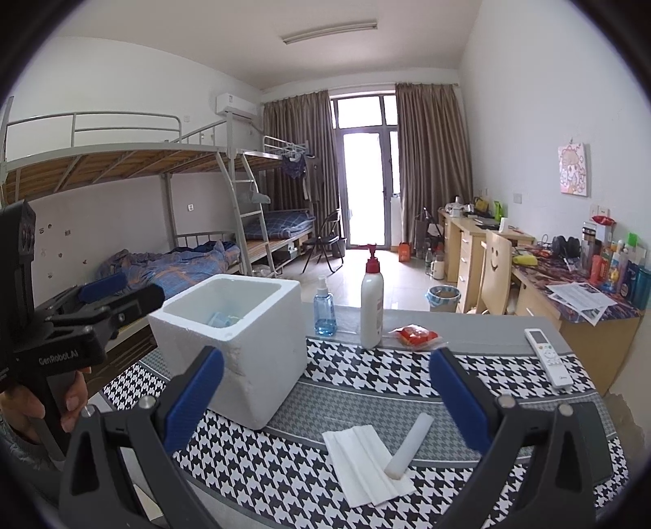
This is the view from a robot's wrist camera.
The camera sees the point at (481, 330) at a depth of 474 mm.
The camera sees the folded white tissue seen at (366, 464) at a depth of 228 mm.
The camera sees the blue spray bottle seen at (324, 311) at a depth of 512 mm.
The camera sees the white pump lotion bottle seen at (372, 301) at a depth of 434 mm.
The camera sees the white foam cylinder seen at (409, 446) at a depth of 246 mm.
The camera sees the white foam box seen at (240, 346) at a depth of 249 mm.
